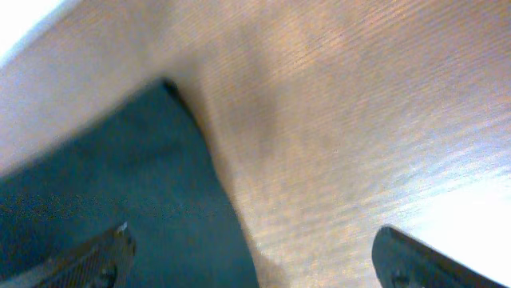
I need to line up with the grey garment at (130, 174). How far sideways in centimeters?
Answer:
left 10.0
Camera distance of the grey garment in centimeters?
Answer:
20.8
